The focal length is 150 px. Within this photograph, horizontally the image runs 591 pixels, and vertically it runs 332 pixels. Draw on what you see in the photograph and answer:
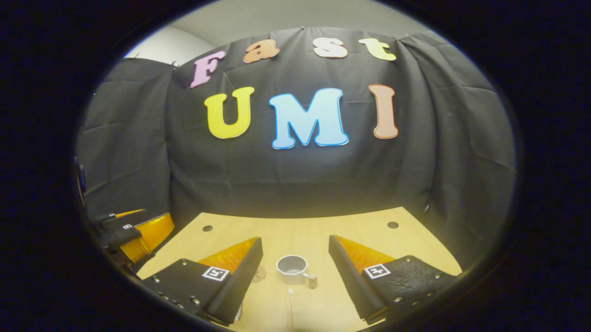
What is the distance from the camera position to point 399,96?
55.6 cm

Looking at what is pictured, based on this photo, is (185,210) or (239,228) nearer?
(239,228)

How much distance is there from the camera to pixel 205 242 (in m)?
0.460

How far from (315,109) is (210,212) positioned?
2.842ft

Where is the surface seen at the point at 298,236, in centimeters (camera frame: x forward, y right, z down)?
(53.7, 1.0, 30.2)

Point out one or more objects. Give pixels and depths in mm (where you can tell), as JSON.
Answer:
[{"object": "toothbrush", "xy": [289, 306]}, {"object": "cup", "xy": [291, 269], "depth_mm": 338}]

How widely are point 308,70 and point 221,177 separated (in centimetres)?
79.7

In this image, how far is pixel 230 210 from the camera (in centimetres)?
78.2

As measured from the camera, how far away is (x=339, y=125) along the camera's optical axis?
622mm

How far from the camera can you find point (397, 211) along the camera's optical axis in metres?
0.593

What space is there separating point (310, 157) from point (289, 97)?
338mm

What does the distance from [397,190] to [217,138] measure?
1.037m

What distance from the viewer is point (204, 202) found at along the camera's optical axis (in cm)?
74.7

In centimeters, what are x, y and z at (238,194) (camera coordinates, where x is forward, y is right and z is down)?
(75.6, -31.0, 15.1)

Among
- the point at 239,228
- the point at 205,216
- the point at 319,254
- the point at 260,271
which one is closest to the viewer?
the point at 260,271

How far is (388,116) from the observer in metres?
0.584

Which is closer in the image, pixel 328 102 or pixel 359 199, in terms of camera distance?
pixel 328 102

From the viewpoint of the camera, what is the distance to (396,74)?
1.729 ft
